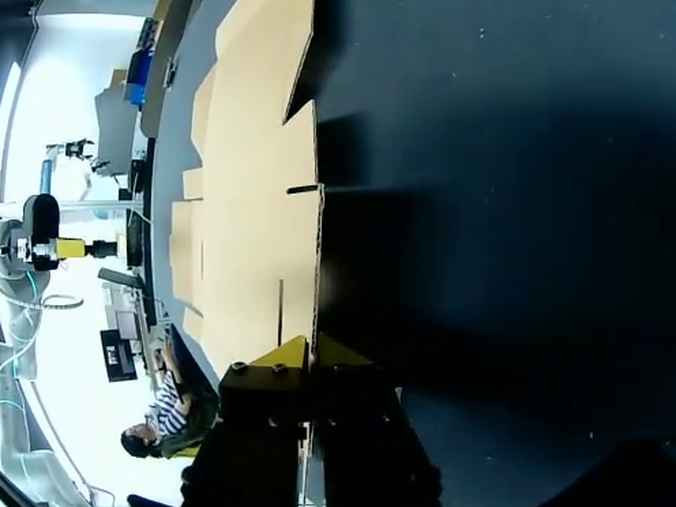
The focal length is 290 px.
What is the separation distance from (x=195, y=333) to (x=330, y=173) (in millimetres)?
296

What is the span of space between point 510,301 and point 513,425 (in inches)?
1.85

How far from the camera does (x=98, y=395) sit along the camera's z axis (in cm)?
209.8

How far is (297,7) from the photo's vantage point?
0.443 ft

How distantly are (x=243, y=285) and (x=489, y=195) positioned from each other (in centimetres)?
16.6

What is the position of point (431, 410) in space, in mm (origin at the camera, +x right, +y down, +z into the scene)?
(39, 65, 101)

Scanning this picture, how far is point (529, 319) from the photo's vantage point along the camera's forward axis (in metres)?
0.07

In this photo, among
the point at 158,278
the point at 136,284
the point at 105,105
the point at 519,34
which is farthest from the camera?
the point at 105,105

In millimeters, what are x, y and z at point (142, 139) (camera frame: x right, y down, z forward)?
(-1632, -944, 1866)

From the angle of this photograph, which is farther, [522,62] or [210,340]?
[210,340]

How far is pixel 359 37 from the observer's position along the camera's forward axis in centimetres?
11.5

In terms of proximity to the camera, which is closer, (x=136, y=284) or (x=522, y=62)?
(x=522, y=62)

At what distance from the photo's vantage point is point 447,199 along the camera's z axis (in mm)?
95

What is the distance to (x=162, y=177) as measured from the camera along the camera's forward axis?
1.763ft

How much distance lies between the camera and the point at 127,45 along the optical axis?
1.97 m

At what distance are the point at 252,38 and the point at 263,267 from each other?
18.9cm

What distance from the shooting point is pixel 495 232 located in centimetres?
8.3

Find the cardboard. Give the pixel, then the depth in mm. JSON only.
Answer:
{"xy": [250, 181], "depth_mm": 179}
